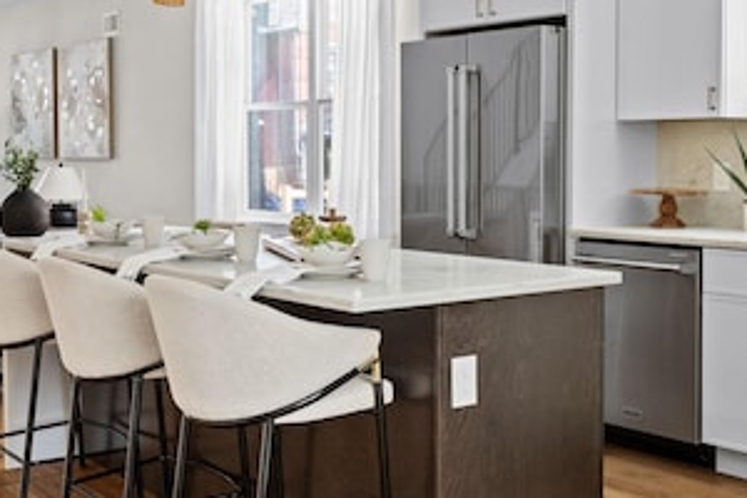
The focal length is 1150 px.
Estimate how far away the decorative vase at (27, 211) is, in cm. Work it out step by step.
Edge pixels: (23, 186), (23, 238)
True span ≈ 22.8 cm
Apparent span = 238 - 186 = 52 px
Depth = focal length * true span / apparent span = 1150 * 22.8 / 52 = 504.2 cm
